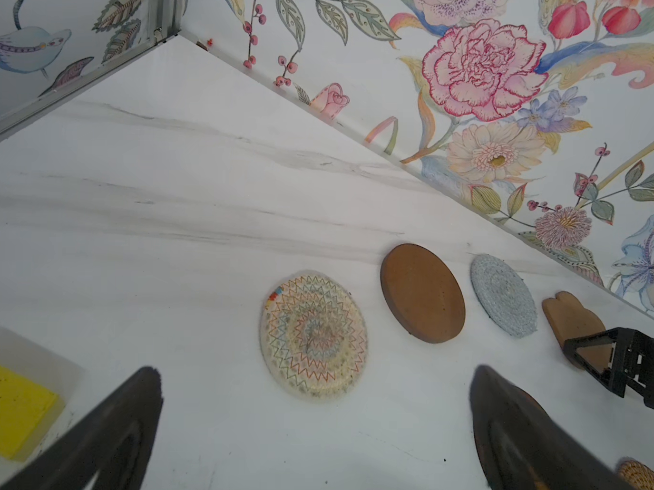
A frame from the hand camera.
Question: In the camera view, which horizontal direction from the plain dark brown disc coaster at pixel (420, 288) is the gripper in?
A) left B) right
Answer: A)

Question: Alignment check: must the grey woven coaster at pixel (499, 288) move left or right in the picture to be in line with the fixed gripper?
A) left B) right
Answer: A)

